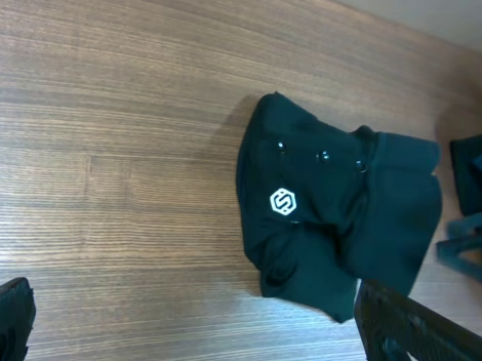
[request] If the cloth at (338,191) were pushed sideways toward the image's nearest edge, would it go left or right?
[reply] Right.
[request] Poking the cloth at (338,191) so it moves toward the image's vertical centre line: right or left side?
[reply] Right.
